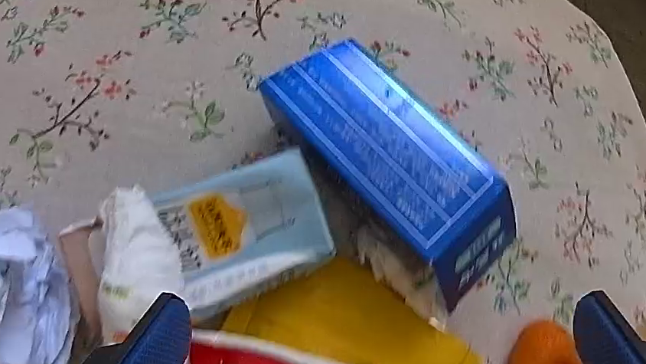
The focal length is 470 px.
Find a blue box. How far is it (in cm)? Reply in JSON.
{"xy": [433, 191], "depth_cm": 19.6}
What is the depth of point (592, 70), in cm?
34.3
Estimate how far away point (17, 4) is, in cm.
20.9
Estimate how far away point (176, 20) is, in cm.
23.9
